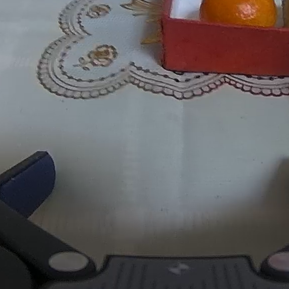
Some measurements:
Given the spot at [234, 139] and the spot at [228, 241], the farther one from the lens is the spot at [234, 139].
Of the two, the spot at [231, 44] and the spot at [100, 215], the farther is the spot at [231, 44].
Relative to the camera, the spot at [213, 37] sits at a depth of 17.8 cm.
From where the picture was taken, the spot at [169, 236] is about 14.0 cm away.
Measured from the camera, the spot at [244, 120] is 17.6 cm away.
